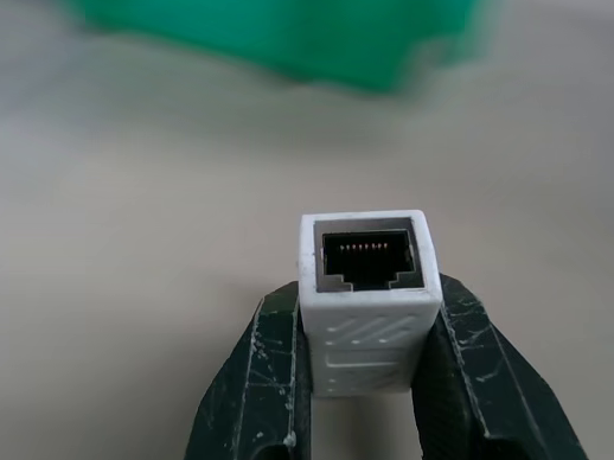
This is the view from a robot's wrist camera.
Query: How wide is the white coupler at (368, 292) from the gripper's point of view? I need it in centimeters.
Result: 2.1 cm
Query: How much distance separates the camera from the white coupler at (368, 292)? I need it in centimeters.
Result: 7.1 cm
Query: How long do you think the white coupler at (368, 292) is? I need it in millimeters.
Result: 32 mm
